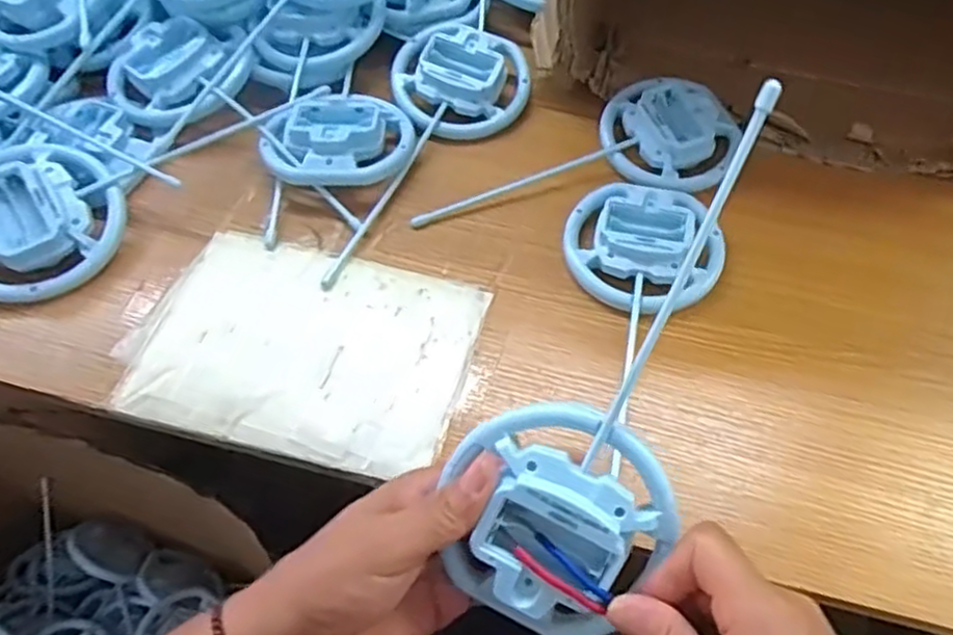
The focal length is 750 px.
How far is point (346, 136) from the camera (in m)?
0.515
